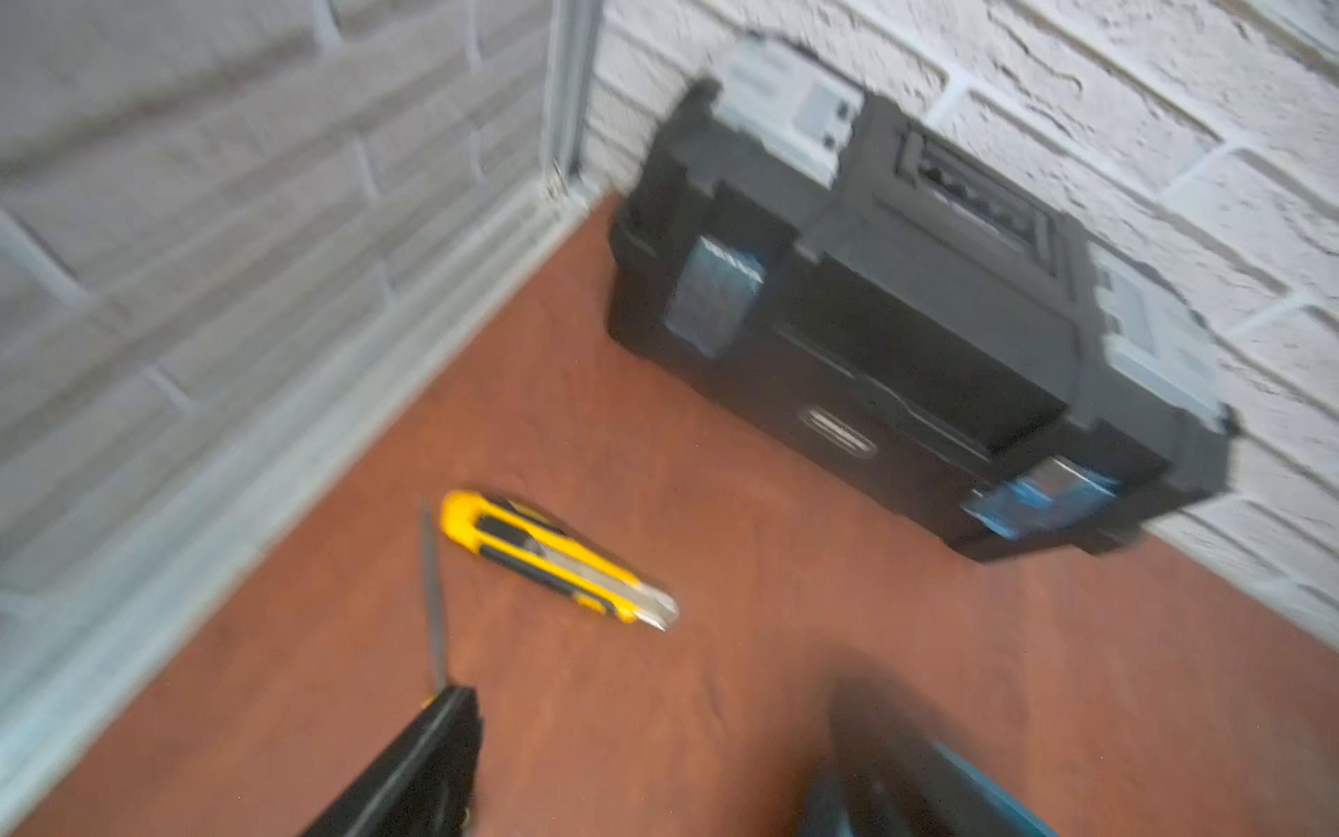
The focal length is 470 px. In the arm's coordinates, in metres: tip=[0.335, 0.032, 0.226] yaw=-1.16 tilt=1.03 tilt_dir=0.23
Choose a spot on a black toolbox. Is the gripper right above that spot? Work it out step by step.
Black toolbox: at (862, 291)
Spot straight below the gripper: (554, 710)
Error right in the image ≈ 0.137 m
Error up in the image ≈ 0.195 m
Image right, in the arm's axes = (cos(yaw), sin(yaw)) = (cos(-1.16), sin(-1.16)) = (0.399, -0.917)
Image up, in the arm's axes = (-sin(yaw), cos(yaw)) = (0.917, 0.399)
Move = error right * image right + error up * image up = 0.137 * (0.399, -0.917) + 0.195 * (0.917, 0.399) = (0.233, -0.048) m
New position = tip + move = (0.335, 0.032) + (0.233, -0.048) = (0.568, -0.016) m
Length of the move = sqrt(0.233^2 + (-0.048)^2) = 0.238 m
Lined up (within 0.02 m)? 0.238 >= 0.02, so no
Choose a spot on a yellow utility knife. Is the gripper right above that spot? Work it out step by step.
Yellow utility knife: at (490, 524)
Spot straight below the gripper: (554, 710)
Error right in the image ≈ -0.052 m
Error up in the image ≈ 0.095 m
Image right, in the arm's axes = (cos(yaw), sin(yaw)) = (cos(-1.16), sin(-1.16)) = (0.399, -0.917)
Image up, in the arm's axes = (-sin(yaw), cos(yaw)) = (0.917, 0.399)
Move = error right * image right + error up * image up = -0.052 * (0.399, -0.917) + 0.095 * (0.917, 0.399) = (0.066, 0.086) m
New position = tip + move = (0.335, 0.032) + (0.066, 0.086) = (0.401, 0.118) m
Length of the move = sqrt(0.066^2 + 0.086^2) = 0.108 m
Lined up (within 0.02 m)? 0.108 >= 0.02, so no
